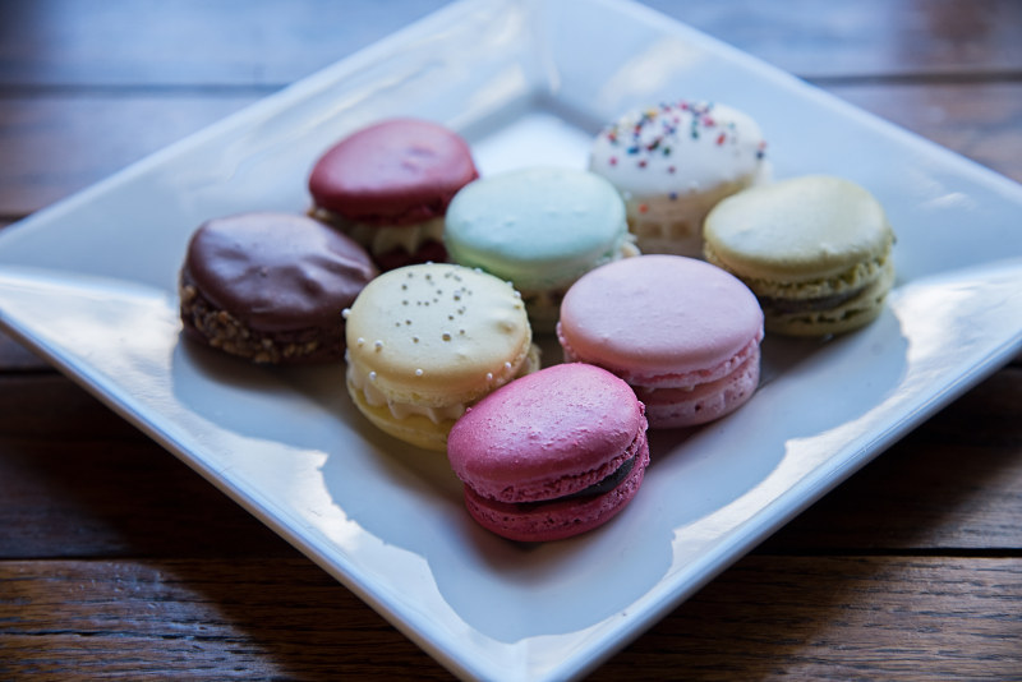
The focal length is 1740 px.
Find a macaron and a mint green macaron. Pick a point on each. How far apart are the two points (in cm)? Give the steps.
Macaron: at (667, 333), depth ≈ 38.1 cm
Mint green macaron: at (538, 233), depth ≈ 41.2 cm
Gap in the image plane ≈ 3.7 cm
Depth gap = 41.2 - 38.1 = 3.1 cm
Distance = √(gap in the image plane² + depth gap²) = √(3.7² + 3.1²) = 4.8 cm
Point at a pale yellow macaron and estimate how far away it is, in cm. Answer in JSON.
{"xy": [432, 348], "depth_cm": 38.3}
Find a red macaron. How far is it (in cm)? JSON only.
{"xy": [552, 452], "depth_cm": 35.5}
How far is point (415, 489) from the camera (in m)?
0.38
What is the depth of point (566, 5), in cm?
48.9
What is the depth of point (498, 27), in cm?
48.9
